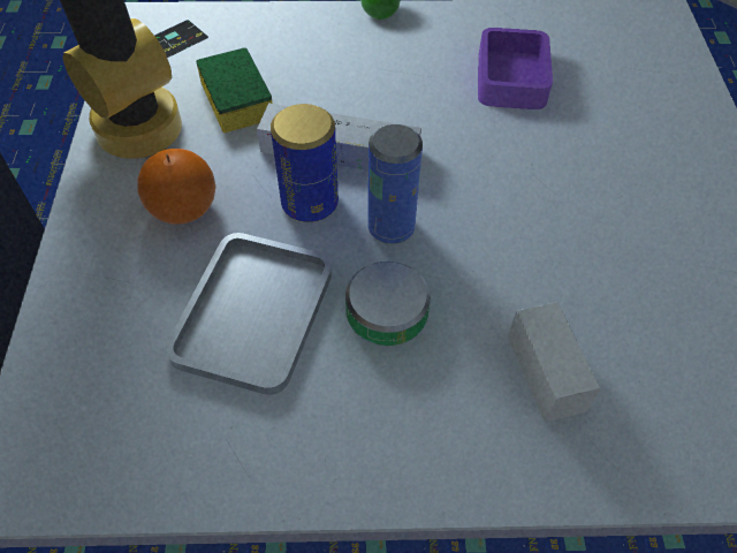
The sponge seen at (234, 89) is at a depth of 0.875 m.
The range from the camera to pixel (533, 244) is 0.787 m.
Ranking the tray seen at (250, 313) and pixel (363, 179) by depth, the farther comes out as pixel (363, 179).
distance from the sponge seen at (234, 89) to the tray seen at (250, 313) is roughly 0.309 m
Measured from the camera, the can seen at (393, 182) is 0.701 m away.
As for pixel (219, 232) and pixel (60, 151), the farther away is pixel (60, 151).
